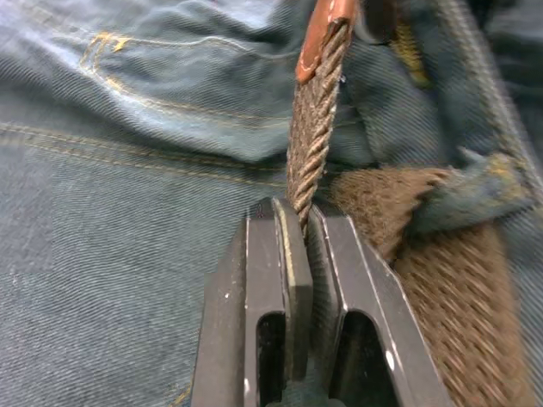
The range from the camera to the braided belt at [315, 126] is 78 mm.
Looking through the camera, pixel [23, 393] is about 99 mm away.
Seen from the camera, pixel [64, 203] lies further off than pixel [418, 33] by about 31 mm.
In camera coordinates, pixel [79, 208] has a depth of 132 mm.
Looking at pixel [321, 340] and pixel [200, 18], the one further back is pixel [200, 18].
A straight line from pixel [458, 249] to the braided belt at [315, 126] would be 49 mm long.
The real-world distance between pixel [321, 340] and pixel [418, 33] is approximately 94 mm.
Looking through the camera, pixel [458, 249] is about 86 mm away.
